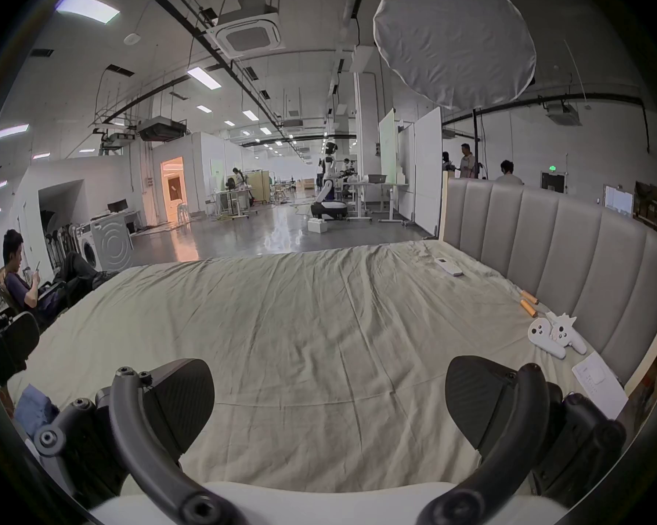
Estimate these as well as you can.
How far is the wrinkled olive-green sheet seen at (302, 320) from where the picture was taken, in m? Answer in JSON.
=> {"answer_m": 0.52}
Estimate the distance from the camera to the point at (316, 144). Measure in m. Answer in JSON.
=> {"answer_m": 6.48}
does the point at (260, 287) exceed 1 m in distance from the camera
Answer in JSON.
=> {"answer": false}
